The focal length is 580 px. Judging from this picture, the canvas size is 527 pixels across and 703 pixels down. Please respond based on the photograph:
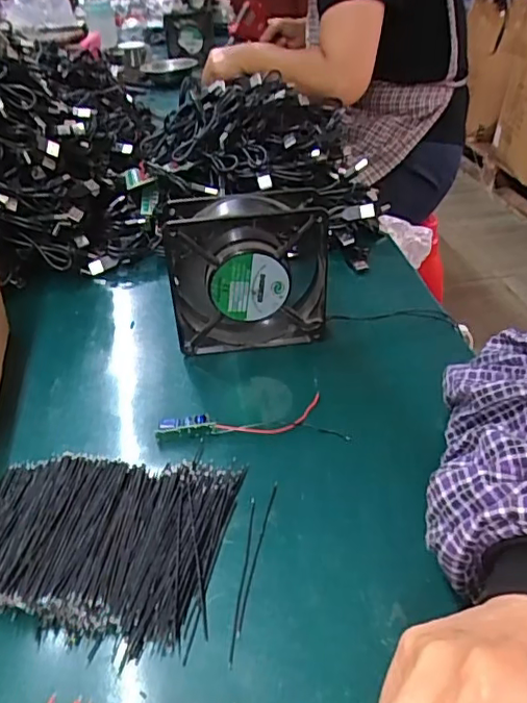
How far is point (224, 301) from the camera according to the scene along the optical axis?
447mm

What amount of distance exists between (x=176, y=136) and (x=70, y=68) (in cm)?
37.7

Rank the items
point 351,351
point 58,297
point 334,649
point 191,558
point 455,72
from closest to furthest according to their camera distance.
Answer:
point 334,649 < point 191,558 < point 351,351 < point 58,297 < point 455,72

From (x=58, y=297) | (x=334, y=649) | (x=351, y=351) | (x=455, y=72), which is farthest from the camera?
(x=455, y=72)

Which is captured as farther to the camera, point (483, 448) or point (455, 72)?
point (455, 72)

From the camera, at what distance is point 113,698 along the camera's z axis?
10.96 inches

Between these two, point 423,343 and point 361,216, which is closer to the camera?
point 423,343

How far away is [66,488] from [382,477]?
0.20m

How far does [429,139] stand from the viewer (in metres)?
1.06

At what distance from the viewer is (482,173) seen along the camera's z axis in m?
2.30

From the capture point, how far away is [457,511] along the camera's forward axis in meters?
0.29

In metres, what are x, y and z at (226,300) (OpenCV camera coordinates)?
(-0.028, -0.039, 0.447)

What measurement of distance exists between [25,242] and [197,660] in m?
0.41

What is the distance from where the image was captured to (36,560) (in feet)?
1.03

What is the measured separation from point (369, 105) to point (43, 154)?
680 mm

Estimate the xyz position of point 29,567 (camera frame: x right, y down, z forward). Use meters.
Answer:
(-0.125, 0.115, 0.312)

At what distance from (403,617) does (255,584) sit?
7.9cm

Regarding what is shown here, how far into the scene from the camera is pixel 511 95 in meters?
2.06

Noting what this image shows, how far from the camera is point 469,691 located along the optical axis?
194 mm

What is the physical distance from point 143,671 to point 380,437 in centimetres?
20.4

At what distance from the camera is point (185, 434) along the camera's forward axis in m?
0.41

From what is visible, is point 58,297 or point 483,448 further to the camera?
point 58,297

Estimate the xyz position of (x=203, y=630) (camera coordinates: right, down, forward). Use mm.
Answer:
(-31, 143, 301)
